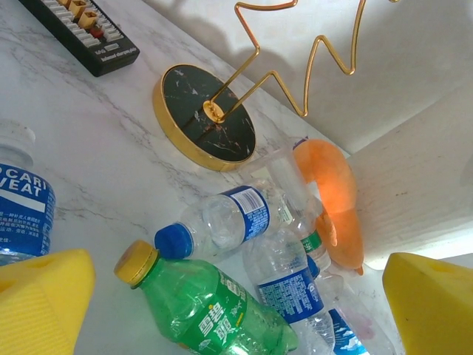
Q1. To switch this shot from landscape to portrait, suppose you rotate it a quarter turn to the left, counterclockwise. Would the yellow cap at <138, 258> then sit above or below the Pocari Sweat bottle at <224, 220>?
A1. below

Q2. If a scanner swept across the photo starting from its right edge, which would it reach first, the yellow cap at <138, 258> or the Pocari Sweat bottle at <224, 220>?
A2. the Pocari Sweat bottle

